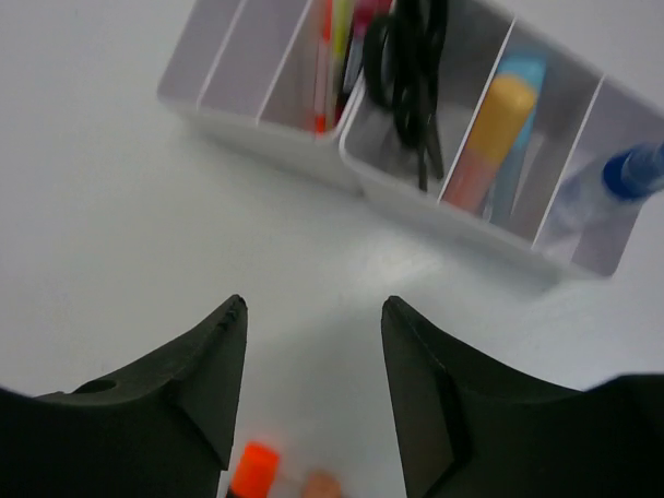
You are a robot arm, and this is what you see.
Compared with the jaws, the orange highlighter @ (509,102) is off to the right.
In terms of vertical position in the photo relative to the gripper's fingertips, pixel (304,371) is further down.
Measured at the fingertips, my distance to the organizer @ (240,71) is 7 inches.
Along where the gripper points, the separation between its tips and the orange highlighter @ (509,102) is 4 inches.
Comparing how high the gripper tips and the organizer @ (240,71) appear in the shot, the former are lower.
